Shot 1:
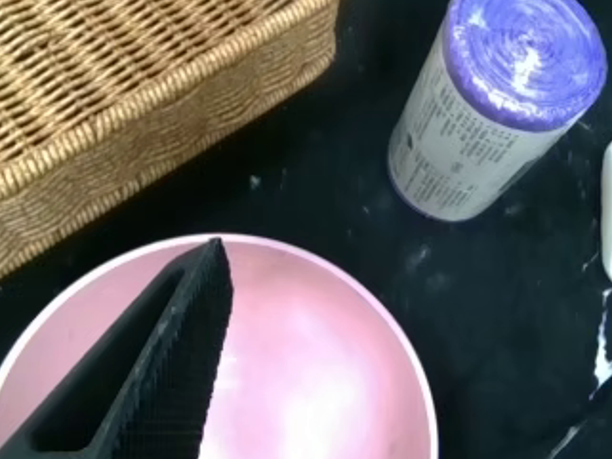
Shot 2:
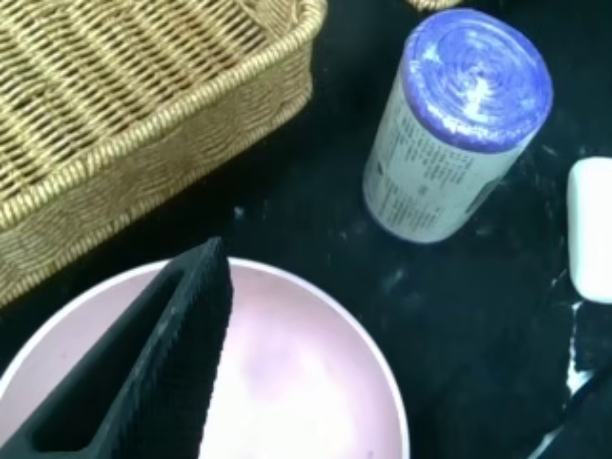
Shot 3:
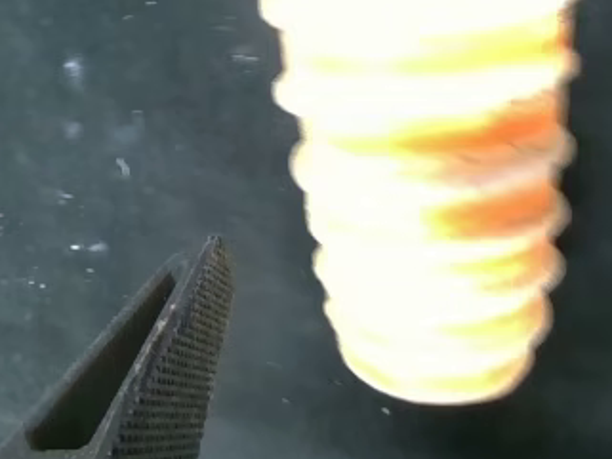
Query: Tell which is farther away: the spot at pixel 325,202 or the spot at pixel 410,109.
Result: spot at pixel 325,202
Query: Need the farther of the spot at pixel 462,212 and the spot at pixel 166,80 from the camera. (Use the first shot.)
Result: spot at pixel 462,212
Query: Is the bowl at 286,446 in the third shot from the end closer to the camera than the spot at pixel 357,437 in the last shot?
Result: no
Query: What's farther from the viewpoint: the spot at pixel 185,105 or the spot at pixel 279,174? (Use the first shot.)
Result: spot at pixel 279,174
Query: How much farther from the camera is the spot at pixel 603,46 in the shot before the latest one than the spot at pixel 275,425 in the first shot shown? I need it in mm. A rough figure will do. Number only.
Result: 121
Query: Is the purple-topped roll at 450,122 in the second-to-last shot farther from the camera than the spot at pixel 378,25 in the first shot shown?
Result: no
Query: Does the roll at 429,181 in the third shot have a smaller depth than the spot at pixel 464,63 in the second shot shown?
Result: yes
